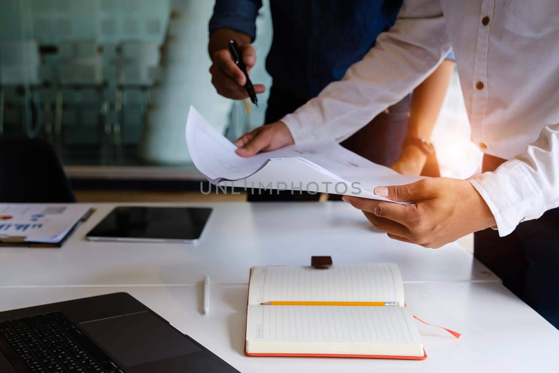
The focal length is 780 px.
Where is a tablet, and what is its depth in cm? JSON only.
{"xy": [151, 224], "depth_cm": 136.3}
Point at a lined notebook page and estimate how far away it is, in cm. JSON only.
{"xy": [332, 325], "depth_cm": 96.6}
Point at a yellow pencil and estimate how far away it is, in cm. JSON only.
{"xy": [331, 303], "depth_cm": 102.4}
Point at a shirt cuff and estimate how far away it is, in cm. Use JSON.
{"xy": [510, 195], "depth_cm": 95.7}
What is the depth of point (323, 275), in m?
1.069
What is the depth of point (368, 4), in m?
1.557
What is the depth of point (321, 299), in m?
1.026
